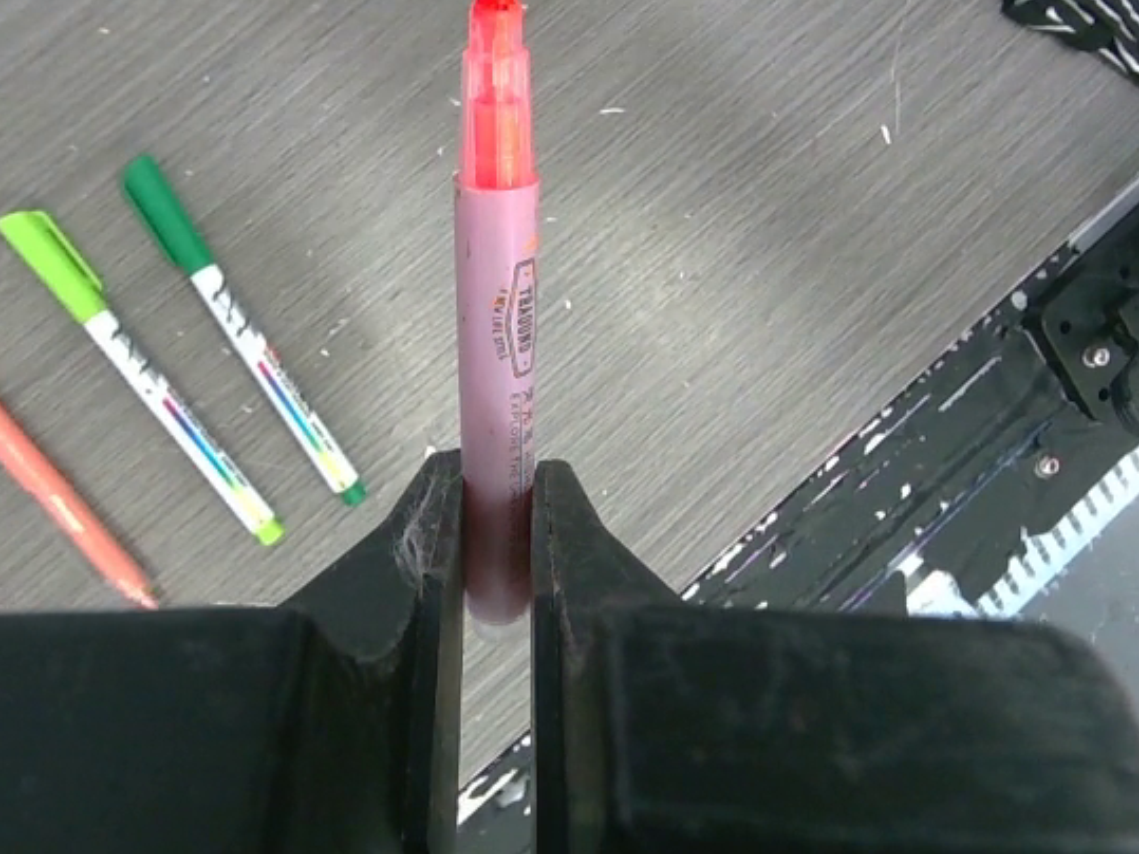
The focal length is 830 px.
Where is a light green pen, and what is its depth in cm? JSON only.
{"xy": [34, 235], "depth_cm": 26.8}
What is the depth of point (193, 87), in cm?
28.4
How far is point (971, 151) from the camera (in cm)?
36.2
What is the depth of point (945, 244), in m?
0.364
